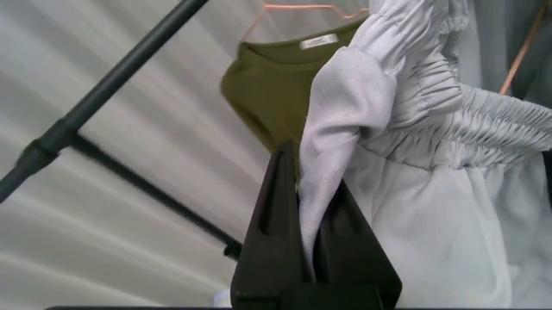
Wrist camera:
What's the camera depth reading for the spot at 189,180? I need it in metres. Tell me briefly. Around 1.175 metres.
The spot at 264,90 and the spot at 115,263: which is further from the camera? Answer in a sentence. The spot at 115,263 is farther.
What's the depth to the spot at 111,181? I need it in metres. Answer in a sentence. It's roughly 1.000 metres from the lens.
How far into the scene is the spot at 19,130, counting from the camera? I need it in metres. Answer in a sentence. It's about 0.762 metres away.
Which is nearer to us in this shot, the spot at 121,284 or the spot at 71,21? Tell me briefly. Looks like the spot at 71,21.
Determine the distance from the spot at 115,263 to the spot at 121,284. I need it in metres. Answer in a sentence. That's roughly 0.105 metres.
